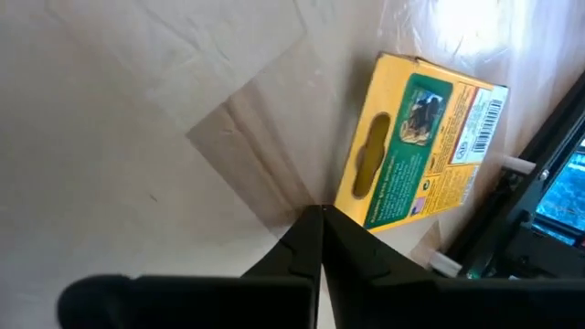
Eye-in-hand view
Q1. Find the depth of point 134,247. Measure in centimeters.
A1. 7.5 centimeters

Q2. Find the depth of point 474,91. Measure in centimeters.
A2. 13.5 centimeters

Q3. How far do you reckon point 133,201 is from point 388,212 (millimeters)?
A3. 100 millimeters

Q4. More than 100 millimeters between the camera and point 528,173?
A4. yes

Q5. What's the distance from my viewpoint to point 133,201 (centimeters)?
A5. 7.1 centimeters

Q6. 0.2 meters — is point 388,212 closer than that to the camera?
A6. yes

